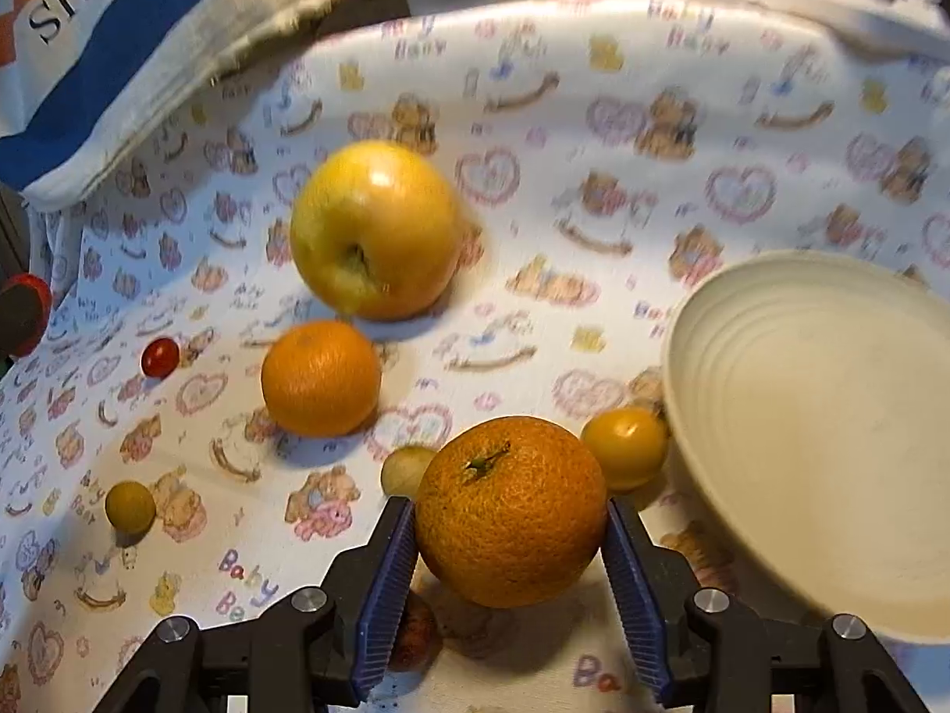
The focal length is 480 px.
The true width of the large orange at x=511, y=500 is 0.044 m.
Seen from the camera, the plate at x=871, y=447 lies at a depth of 0.147 m.
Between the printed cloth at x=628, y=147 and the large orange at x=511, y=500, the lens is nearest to the large orange.
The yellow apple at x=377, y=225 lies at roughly 0.195 m from the camera.
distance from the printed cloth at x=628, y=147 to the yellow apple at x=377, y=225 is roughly 0.125 m
